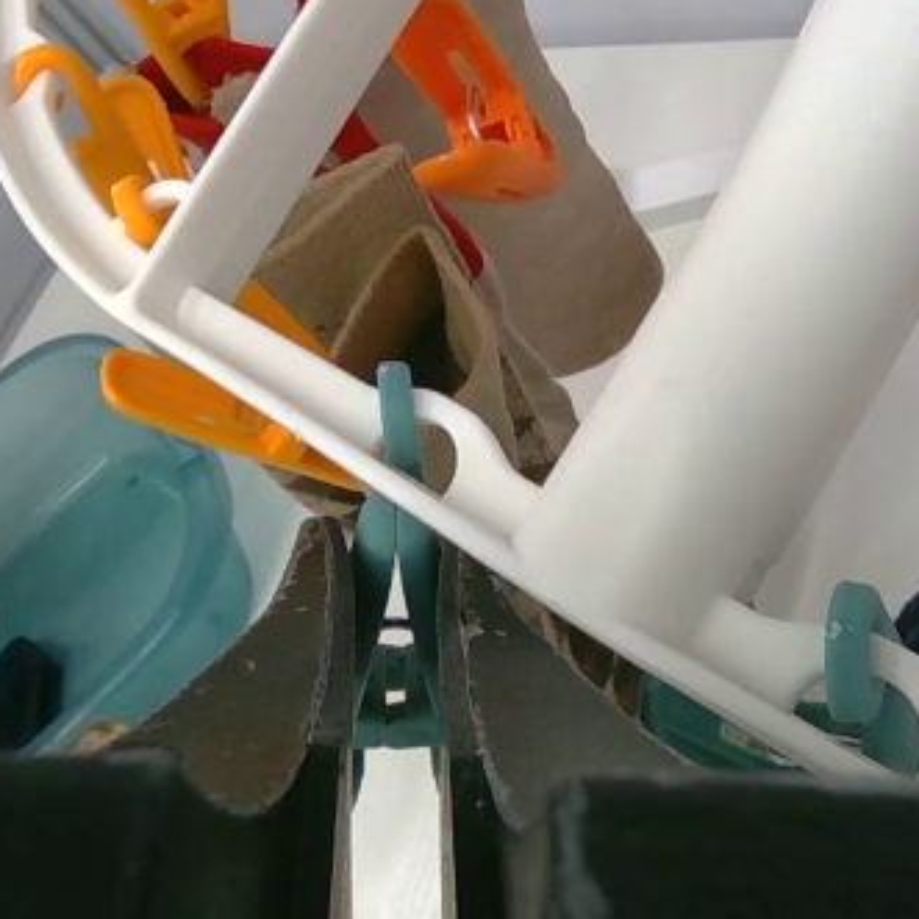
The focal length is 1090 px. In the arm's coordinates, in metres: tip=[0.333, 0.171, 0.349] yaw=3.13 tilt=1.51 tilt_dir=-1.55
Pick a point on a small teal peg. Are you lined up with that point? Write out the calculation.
Small teal peg: at (398, 401)
Going straight down, the gripper lands at: (408, 548)
Gap right in the image ≈ 0.011 m
Gap up in the image ≈ 0.005 m
Image right, in the arm's axes = (cos(yaw), sin(yaw)) = (cos(3.13), sin(3.13)) = (-1.000, 0.012)
Image up, in the arm's axes = (-sin(yaw), cos(yaw)) = (-0.012, -1.000)
Move = gap right × image right + gap up × image up = 0.011 × (-1.000, 0.012) + 0.005 × (-0.012, -1.000) = (-0.011, -0.005) m
New position = tip + move = (0.333, 0.171) + (-0.011, -0.005) = (0.322, 0.166) m
Length of the move = √((-0.011)² + (-0.005)²) = 0.012 m
Lined up (within 0.02 m)? 0.012 < 0.02, so yes
